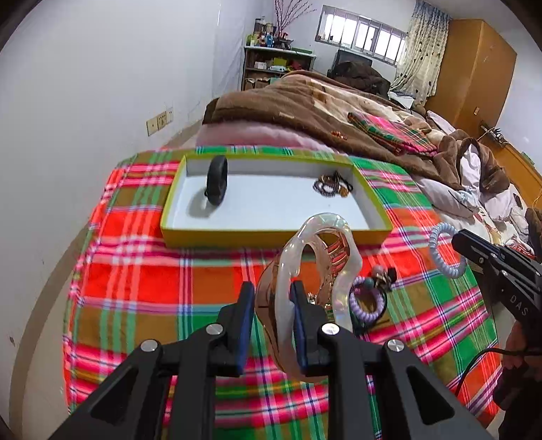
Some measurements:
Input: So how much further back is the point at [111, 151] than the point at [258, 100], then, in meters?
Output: 0.22
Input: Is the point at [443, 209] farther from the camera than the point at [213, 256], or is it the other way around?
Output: point at [443, 209]
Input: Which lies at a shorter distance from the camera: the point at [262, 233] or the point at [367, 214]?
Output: point at [262, 233]
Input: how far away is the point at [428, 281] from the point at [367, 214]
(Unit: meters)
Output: 0.14
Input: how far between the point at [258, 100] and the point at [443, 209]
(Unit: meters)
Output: 0.66
